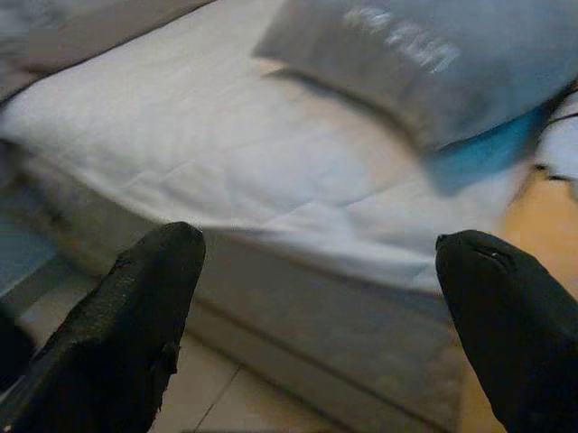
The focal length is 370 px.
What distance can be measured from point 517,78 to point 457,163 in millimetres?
89

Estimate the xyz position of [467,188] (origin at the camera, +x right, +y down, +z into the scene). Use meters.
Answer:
(0.166, -0.027, 0.346)

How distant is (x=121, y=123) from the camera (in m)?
0.59

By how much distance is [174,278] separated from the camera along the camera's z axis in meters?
0.08

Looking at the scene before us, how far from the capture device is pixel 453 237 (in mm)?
93

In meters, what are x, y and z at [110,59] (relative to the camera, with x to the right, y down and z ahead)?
(-0.423, -0.366, 0.850)

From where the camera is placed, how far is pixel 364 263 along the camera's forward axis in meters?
0.34

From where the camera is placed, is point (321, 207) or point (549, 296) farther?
point (321, 207)

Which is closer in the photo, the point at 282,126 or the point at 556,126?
the point at 556,126

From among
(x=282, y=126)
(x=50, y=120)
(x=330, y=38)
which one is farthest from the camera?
(x=50, y=120)

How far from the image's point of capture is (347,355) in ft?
1.58

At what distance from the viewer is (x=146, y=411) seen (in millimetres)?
67

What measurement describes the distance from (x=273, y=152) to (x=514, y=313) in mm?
395

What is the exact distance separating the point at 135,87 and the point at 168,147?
0.800ft

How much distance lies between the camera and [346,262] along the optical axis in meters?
0.35

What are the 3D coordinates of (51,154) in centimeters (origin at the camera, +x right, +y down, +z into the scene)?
(-42.1, -10.9, 63.9)

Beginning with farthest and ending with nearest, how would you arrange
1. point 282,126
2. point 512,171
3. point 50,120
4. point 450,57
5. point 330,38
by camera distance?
1. point 50,120
2. point 282,126
3. point 330,38
4. point 512,171
5. point 450,57

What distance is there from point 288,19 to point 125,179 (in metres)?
0.32

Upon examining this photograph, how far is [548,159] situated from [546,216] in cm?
6.3

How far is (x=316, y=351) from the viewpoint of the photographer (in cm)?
52.4

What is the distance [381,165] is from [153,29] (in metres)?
0.85

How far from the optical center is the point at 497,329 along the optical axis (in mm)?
73

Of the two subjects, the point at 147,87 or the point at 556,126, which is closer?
the point at 556,126
